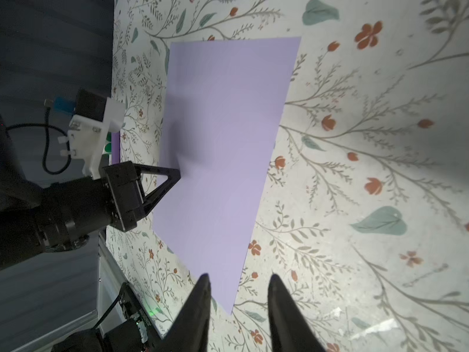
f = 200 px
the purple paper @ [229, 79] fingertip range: 0.20 metres
